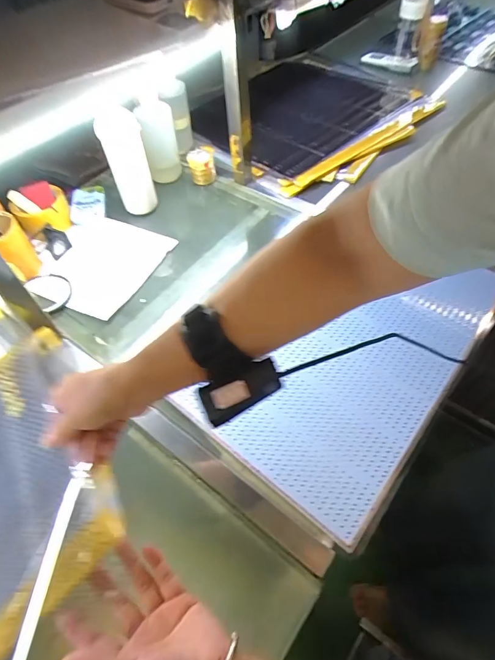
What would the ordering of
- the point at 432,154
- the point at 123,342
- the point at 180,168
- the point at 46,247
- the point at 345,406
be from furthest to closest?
the point at 180,168
the point at 46,247
the point at 123,342
the point at 345,406
the point at 432,154

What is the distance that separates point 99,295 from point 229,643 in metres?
0.567

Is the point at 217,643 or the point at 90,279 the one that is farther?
the point at 90,279

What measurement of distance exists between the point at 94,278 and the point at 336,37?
4.369 ft

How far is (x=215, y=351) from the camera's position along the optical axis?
0.315 m

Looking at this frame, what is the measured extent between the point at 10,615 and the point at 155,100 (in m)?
0.785

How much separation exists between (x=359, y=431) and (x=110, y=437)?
0.305m

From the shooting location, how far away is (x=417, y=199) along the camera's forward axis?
23.8cm

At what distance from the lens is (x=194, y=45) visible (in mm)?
627

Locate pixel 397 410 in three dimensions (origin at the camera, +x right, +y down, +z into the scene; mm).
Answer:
(201, 108, 511)

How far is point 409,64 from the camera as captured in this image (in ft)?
3.873

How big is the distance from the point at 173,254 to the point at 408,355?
443 mm

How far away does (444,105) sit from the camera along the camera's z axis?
39.93 inches

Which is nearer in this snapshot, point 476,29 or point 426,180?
point 426,180

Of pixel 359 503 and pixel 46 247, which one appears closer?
pixel 359 503

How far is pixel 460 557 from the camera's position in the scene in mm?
781

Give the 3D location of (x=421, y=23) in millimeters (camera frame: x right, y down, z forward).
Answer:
(515, -906, 1130)

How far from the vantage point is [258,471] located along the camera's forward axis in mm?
473

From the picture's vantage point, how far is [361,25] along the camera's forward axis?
4.866 ft

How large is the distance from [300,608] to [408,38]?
1503mm

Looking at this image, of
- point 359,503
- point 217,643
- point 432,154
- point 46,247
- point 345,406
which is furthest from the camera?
point 46,247

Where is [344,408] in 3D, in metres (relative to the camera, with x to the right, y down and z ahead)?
(0.130, 0.106, 0.515)

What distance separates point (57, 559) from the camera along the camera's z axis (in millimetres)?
327
